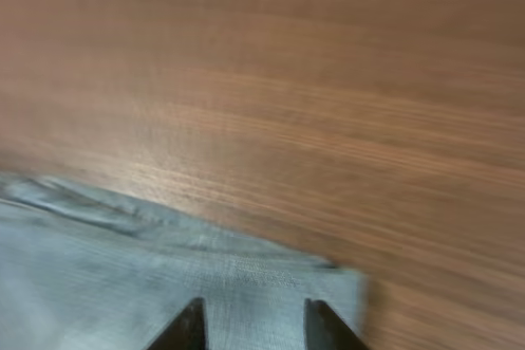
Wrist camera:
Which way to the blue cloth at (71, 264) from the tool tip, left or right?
left
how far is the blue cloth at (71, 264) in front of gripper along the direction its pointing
7.8cm
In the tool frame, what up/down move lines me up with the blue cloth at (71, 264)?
down: 4.2cm
